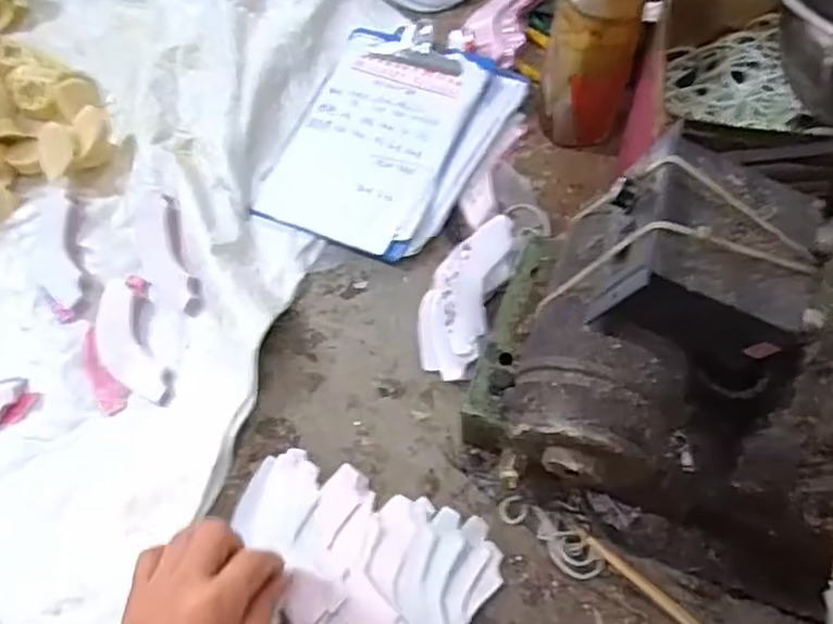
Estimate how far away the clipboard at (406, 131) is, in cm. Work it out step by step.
Edge pixels: (455, 51), (340, 244)
Actual size ≈ 20.0 cm
Size in the image = √((455 - 340)² + (244 - 51)²) = 225 px
Focal length ≈ 700 px
Distance = focal length × actual size / size in the image = 700 × 20.0 / 225 = 62.2 cm
